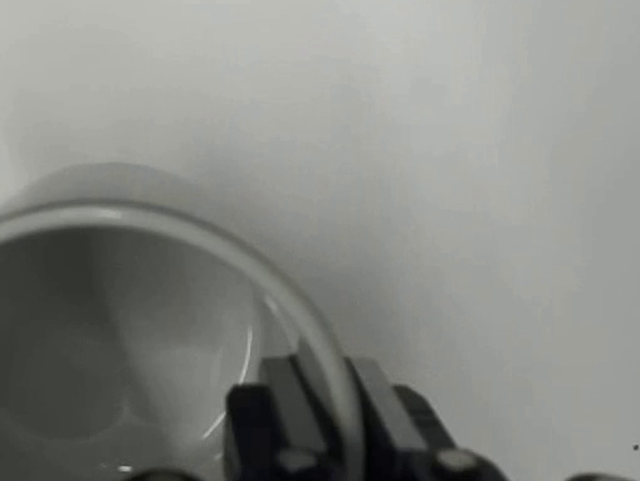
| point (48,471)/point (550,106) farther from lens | point (550,106) |
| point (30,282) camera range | 207 mm |
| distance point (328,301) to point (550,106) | 87 mm |
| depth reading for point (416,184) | 296 mm |
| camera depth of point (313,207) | 293 mm |
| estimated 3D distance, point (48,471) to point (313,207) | 124 mm |
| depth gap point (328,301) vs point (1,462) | 100 mm |
